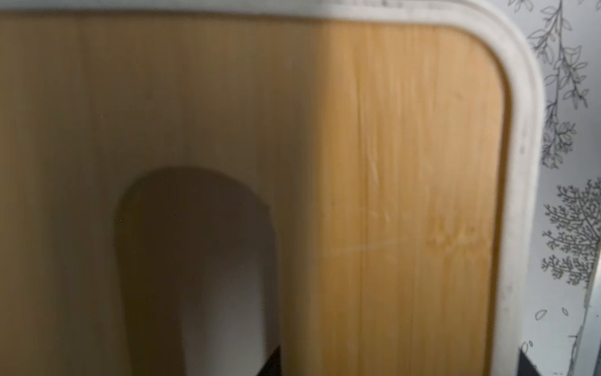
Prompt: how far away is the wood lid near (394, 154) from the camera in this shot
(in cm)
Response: 6.8

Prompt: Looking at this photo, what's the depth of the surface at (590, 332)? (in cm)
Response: 14.4

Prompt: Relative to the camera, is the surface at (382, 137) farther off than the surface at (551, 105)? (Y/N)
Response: N

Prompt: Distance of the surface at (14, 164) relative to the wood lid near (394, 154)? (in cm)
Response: 6.6

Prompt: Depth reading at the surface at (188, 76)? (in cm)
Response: 6.8

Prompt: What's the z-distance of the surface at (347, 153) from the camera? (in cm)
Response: 6.9

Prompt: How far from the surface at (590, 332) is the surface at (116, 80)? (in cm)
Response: 18.0

